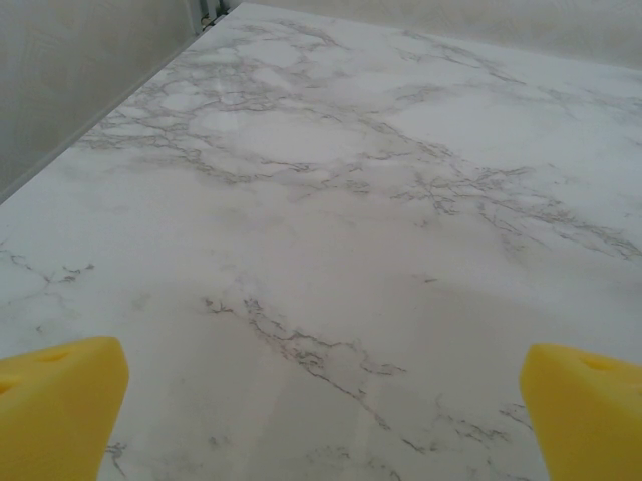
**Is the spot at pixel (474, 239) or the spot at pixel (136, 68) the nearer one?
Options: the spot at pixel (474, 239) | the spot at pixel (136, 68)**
the spot at pixel (474, 239)

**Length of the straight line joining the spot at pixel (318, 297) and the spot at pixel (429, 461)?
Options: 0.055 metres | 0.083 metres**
0.083 metres

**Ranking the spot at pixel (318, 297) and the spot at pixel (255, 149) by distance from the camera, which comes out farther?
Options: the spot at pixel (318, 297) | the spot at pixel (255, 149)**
the spot at pixel (255, 149)

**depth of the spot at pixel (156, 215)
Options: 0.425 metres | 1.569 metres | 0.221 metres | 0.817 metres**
0.221 metres

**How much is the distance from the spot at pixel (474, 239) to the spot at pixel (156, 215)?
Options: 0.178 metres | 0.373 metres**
0.178 metres

